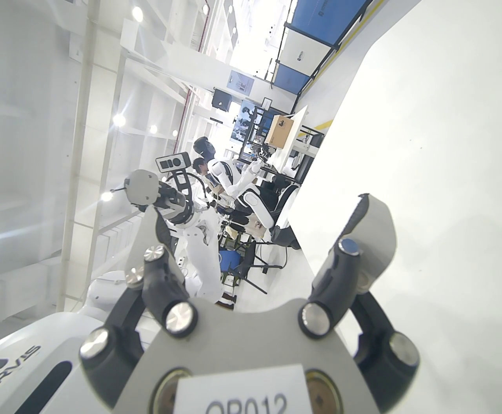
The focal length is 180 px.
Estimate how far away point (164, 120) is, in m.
4.527
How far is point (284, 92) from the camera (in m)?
4.302
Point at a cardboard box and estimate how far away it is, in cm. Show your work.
Pixel: (277, 134)
Edges: (273, 146), (284, 117)
Size in the image = √((284 - 273)² + (146 - 117)²) = 31 px
True size ≈ 33.0 cm
Depth = focal length × true size / size in the image = 180 × 33.0 / 31 = 191.6 cm
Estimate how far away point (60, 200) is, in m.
3.116
